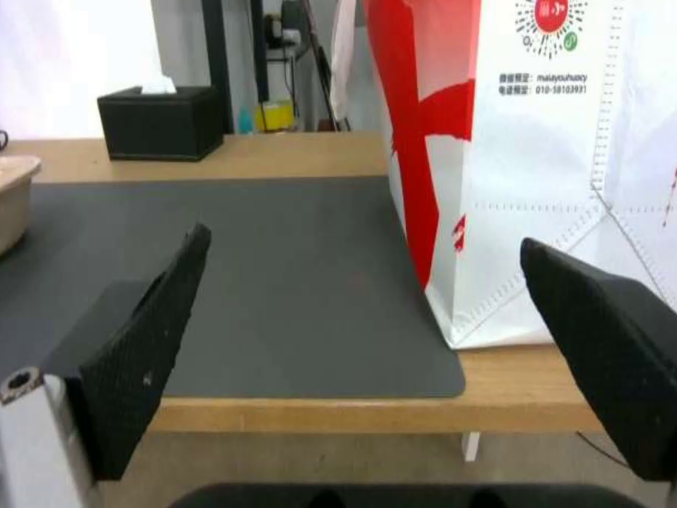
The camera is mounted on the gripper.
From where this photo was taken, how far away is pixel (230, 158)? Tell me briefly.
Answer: Around 715 mm.
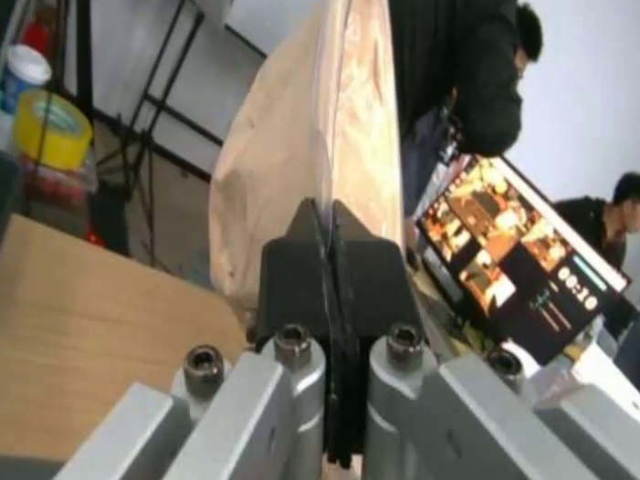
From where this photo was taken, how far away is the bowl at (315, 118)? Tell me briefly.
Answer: Around 151 mm.
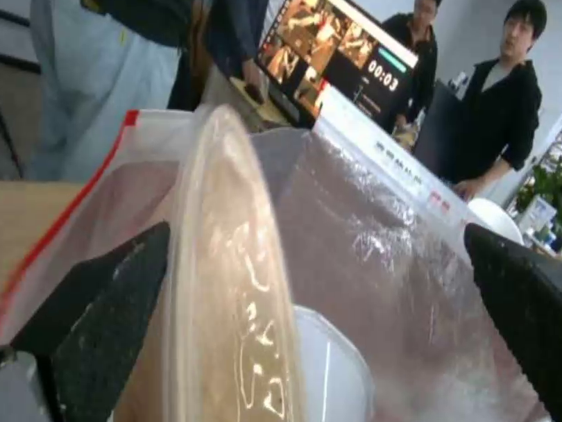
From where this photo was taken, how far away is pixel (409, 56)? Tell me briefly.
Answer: Around 1075 mm.
